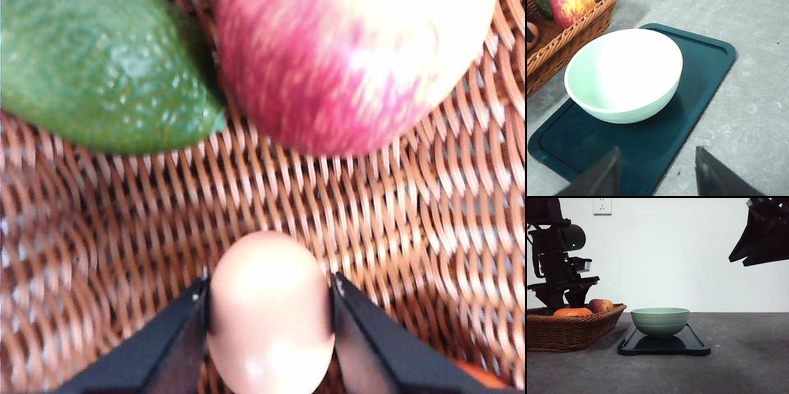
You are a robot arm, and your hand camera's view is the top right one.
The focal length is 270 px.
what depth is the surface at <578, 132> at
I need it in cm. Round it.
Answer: 32 centimetres
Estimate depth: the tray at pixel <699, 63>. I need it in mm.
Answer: 371 millimetres
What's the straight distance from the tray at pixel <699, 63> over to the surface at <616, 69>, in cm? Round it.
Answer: 12 centimetres
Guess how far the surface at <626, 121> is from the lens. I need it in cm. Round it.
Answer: 29 centimetres
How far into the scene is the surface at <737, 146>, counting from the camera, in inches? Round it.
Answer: 11 inches
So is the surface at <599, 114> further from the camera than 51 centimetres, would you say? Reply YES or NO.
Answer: NO
